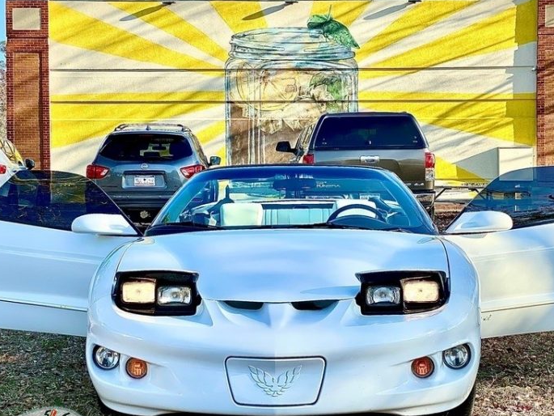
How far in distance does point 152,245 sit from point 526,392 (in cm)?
224

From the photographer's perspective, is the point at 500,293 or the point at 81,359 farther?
the point at 81,359

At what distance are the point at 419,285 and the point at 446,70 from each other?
18.9m

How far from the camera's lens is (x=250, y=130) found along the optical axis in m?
21.5

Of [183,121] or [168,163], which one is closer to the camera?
[168,163]

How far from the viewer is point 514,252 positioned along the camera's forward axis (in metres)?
4.31

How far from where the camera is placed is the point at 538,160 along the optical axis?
2134 cm

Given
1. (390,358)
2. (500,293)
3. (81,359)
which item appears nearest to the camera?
(390,358)

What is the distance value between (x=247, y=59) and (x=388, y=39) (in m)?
3.92

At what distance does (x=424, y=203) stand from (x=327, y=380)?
7861 mm

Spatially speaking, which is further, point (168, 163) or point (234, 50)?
point (234, 50)

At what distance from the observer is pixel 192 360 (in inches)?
124

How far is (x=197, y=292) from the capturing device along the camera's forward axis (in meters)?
3.31

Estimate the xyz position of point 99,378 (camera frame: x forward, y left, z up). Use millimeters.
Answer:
(3400, 769, -736)

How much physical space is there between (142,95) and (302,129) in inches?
176

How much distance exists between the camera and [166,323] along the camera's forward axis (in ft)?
10.7

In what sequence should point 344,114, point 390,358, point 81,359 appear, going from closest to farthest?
point 390,358
point 81,359
point 344,114

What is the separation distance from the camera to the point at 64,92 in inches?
845

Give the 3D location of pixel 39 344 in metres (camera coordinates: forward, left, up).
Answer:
(5.65, 1.71, -0.98)

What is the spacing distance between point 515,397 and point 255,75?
17945mm

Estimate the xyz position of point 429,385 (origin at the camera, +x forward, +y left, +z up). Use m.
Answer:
(3.24, -0.63, -0.73)

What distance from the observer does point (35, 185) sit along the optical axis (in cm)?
496

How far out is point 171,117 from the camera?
2139 centimetres
